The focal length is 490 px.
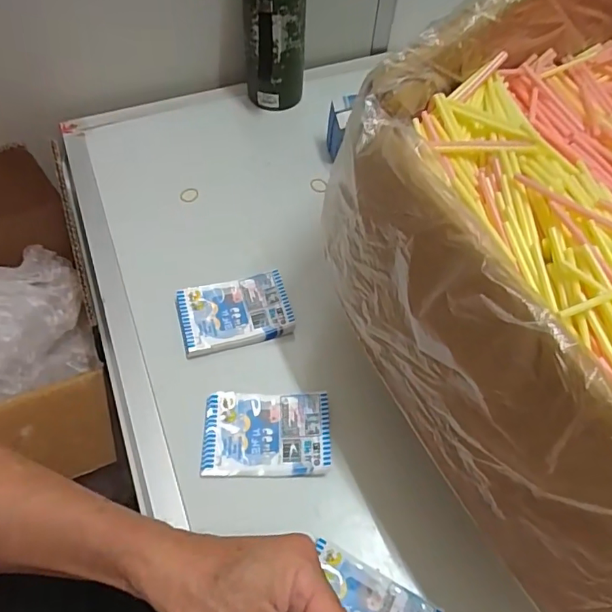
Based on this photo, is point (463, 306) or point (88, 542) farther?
point (88, 542)

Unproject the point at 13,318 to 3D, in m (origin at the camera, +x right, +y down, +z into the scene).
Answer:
(-0.376, 0.016, 0.633)

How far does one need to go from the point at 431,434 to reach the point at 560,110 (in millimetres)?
230

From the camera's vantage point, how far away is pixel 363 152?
291 millimetres

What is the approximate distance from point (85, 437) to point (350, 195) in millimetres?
472

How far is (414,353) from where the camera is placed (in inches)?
11.66

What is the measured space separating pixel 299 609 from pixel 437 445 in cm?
12.2

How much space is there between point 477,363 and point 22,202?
658mm

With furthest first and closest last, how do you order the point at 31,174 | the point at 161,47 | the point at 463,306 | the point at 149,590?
the point at 31,174 > the point at 161,47 > the point at 149,590 > the point at 463,306

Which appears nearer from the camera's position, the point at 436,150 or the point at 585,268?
the point at 585,268

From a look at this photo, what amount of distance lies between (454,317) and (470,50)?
0.179 meters

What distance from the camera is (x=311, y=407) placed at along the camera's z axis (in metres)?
0.439

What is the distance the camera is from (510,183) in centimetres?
28.0

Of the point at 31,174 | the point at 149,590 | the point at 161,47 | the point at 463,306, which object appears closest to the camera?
the point at 463,306

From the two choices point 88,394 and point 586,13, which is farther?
point 88,394

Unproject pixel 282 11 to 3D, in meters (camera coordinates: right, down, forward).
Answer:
(-0.026, -0.328, 0.547)

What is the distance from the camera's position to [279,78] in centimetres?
62.1

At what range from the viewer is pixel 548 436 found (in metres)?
0.229

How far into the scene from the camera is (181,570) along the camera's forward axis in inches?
10.95

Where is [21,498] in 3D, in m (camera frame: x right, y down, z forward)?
(-0.173, 0.117, 0.299)

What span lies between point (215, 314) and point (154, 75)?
0.334 metres

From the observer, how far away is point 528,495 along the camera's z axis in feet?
0.811

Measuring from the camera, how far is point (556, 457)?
0.226 metres
